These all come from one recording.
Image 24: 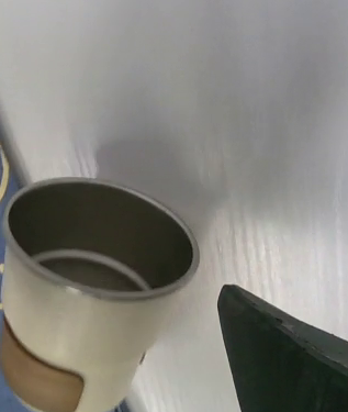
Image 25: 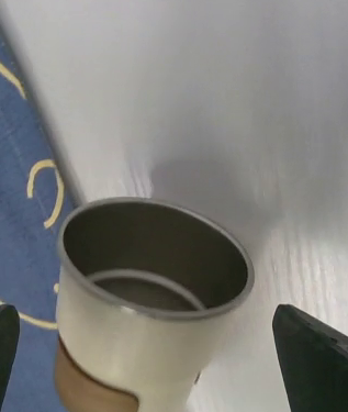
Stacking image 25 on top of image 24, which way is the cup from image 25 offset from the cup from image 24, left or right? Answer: right
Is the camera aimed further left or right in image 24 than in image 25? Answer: right
